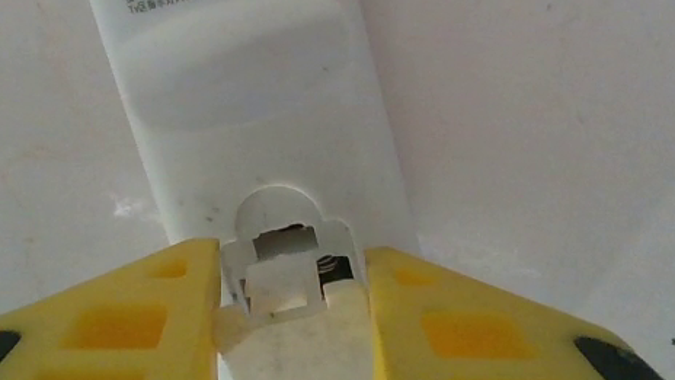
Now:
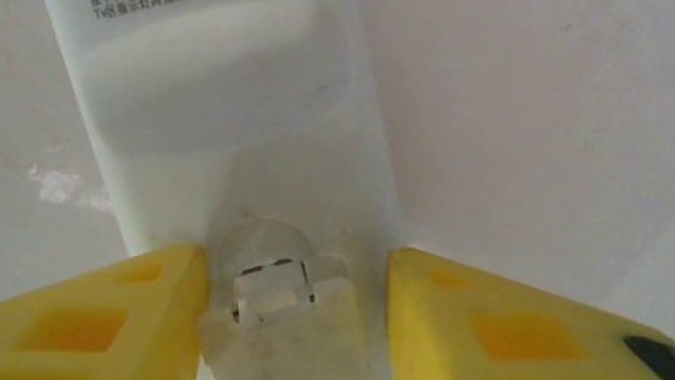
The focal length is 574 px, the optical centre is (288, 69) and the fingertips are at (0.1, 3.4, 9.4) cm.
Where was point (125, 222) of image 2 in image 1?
[159, 188]
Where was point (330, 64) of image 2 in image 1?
[330, 48]
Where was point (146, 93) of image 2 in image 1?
[173, 76]
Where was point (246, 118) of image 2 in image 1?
[259, 96]
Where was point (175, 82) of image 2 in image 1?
[197, 65]
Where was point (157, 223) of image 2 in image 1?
[184, 190]
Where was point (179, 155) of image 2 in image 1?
[202, 129]
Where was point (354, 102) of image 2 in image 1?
[354, 82]
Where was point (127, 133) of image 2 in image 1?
[158, 110]
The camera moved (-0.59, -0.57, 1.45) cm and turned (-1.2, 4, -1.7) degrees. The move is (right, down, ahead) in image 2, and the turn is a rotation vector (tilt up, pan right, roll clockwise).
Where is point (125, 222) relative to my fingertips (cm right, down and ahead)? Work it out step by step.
In image 1: (159, 188)
Lens distortion: small
With the camera's turn undone = (159, 188) rotated by (1.2, -4, 1.7) degrees = (113, 173)
Disparity in y = 173 - 222 = -49 px
Pixels from centre = 173 - 69 = 104 px
Depth = (focal length * move down - pixels from centre * move ahead) / disparity = (574 * (-0.57) - 104 * 1.45) / (-49) = (-327.18 - 150.8) / (-49) = -477.98 / (-49) = 9.8 cm
Right of the camera = (x - centre x) * depth / focal length = (125 - 288) * 9.8 / 574 = -2.8 cm
Down from the camera = (y - centre y) * depth / focal length = (222 - 69) * 9.8 / 574 = 2.6 cm
From the fingertips = (right, down, depth) - fingertips = (-2.8, 2.6, 9.8) - (0.1, 3.4, 9.4) = (-2.9, -0.8, 0.4) cm
Between the fingers? maybe
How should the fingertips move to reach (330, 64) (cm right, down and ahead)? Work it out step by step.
In image 1: (330, 48)
Lens distortion: small
With the camera's turn undone = (330, 48) rotated by (1.2, -4, 1.7) degrees = (291, 37)
Disparity in x = 291 - 330 = -39 px
Pixels from centre = 291 - 288 = 3 px
Depth = (focal length * move right - pixels from centre * move ahead) / disparity = (574 * (-0.59) - 3 * 1.45) / (-39) = (-338.66 - 4.35) / (-39) = -343.01 / (-39) = 8.8 cm
Right of the camera = (x - centre x) * depth / focal length = (330 - 288) * 8.8 / 574 = 0.6 cm
Down from the camera = (y - centre y) * depth / focal length = (64 - 69) * 8.8 / 574 = -0.1 cm
From the fingertips = (right, down, depth) - fingertips = (0.6, -0.1, 8.8) - (0.1, 3.4, 9.4) = (0.5, -3.5, -0.6) cm
Between the fingers? no
